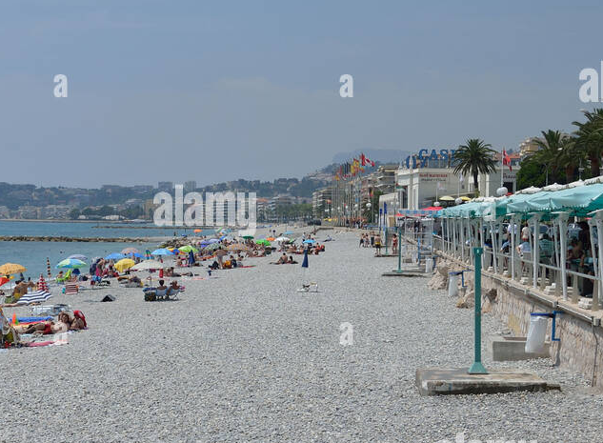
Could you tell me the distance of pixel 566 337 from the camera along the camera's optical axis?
13.5 m

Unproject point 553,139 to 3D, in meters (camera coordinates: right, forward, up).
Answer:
(16.11, 56.92, 5.22)

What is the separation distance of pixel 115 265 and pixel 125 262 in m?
0.48

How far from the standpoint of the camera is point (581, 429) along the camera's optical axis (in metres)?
9.94

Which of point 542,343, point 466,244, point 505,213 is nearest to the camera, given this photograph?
point 542,343

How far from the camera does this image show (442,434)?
997 centimetres

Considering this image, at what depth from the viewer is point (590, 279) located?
13.7 meters

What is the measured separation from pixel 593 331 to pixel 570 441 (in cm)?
296

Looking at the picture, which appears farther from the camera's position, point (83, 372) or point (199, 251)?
point (199, 251)

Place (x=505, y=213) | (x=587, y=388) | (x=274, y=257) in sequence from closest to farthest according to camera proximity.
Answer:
(x=587, y=388), (x=505, y=213), (x=274, y=257)

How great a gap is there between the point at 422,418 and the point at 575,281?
4593mm

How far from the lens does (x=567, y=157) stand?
49.8 metres

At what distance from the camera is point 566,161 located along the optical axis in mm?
50584

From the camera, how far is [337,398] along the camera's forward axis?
12.0 m

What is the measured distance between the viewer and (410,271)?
127 feet

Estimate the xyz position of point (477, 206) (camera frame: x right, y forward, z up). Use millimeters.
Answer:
(4541, 22723, 378)

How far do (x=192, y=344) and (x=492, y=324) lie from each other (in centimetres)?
676

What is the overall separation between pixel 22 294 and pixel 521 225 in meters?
17.7

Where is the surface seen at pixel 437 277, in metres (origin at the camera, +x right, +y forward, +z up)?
(4.78, 30.68, -2.02)

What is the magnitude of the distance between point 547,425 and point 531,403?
0.98m

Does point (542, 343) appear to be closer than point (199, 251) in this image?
Yes

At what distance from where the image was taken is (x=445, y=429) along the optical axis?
10.2 m

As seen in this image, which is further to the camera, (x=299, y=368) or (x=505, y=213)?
(x=505, y=213)
